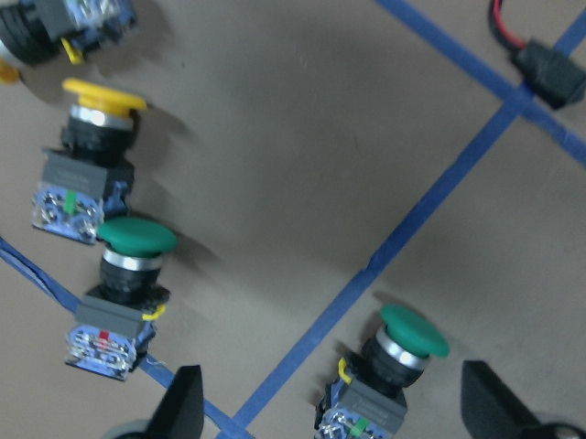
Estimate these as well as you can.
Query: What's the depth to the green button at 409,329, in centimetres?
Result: 20
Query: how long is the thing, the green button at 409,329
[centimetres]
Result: 4
